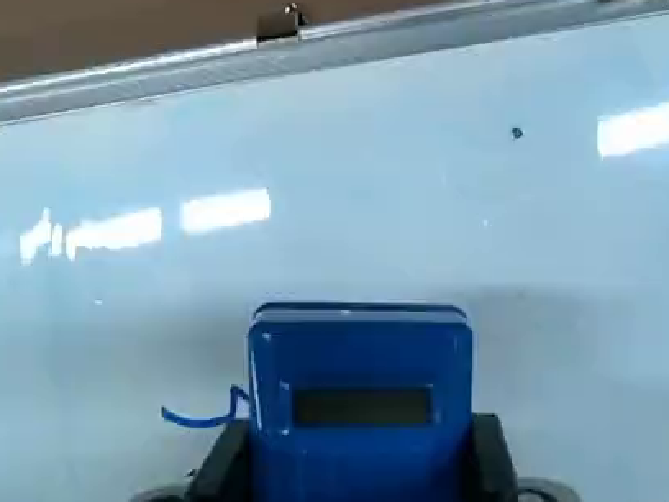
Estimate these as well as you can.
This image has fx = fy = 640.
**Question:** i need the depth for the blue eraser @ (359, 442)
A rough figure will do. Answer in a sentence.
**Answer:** The range from the camera to the blue eraser @ (359, 442) is 0.14 m.

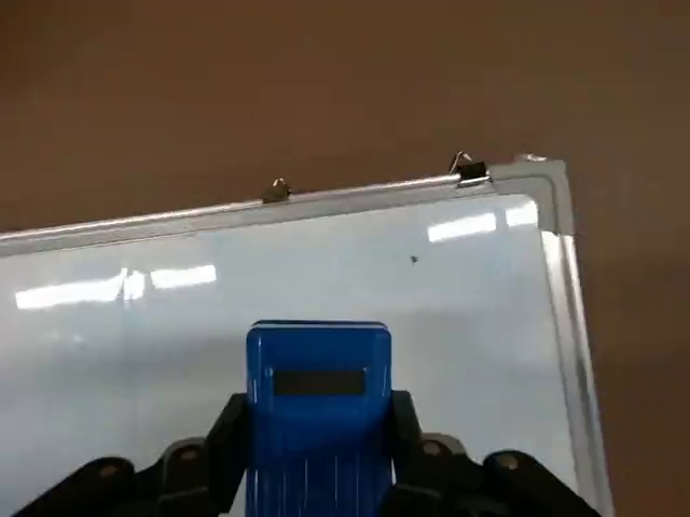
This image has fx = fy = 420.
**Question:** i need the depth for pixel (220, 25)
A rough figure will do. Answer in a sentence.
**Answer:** The range from the camera to pixel (220, 25) is 0.28 m.

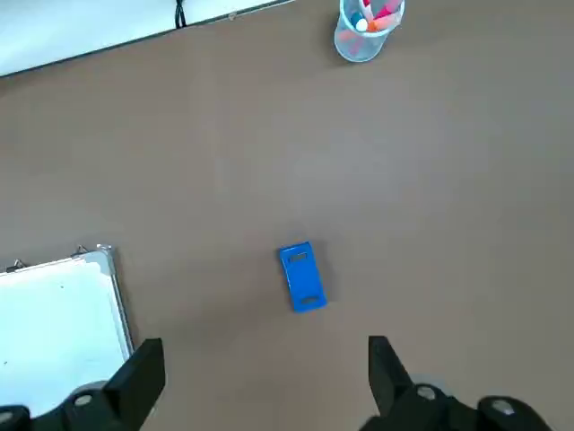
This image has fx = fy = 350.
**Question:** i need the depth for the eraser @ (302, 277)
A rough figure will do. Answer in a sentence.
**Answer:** The range from the camera to the eraser @ (302, 277) is 0.56 m.

